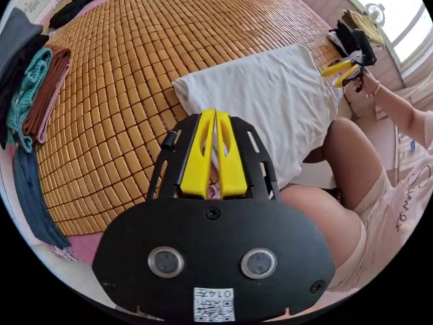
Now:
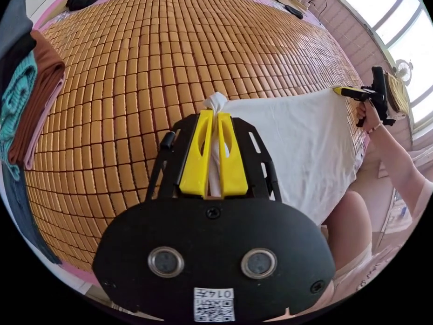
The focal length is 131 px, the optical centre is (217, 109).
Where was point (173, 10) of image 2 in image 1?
[142, 3]
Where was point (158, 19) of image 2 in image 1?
[132, 11]
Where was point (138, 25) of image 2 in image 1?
[118, 18]
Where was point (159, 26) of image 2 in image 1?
[134, 15]
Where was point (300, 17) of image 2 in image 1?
out of view
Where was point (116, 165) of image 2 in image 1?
[116, 97]
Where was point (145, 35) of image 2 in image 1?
[125, 23]
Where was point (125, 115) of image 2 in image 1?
[121, 67]
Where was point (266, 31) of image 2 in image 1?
out of view
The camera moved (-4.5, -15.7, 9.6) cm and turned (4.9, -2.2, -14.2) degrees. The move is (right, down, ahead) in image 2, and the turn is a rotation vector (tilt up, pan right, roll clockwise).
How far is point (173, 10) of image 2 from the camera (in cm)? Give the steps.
Same point in image 1: (142, 3)
Lens distortion: too large to triangulate
Depth by eye ≈ 36.8 cm
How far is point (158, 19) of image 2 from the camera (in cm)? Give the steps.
Same point in image 1: (132, 11)
Lens distortion: too large to triangulate
Depth by eye ≈ 32.7 cm
